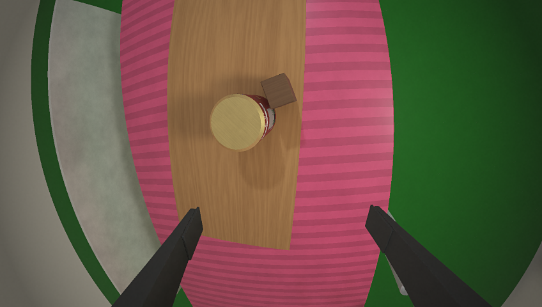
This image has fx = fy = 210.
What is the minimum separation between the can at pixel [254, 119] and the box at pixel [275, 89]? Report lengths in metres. approx. 0.007 m
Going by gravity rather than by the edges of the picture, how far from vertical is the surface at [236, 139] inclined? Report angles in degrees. approx. 90°
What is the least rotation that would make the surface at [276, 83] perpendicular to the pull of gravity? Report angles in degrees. approx. 0°
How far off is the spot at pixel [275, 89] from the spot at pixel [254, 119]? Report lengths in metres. approx. 0.048 m
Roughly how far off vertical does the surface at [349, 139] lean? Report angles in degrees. approx. 90°
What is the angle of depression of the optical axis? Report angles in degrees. approx. 73°
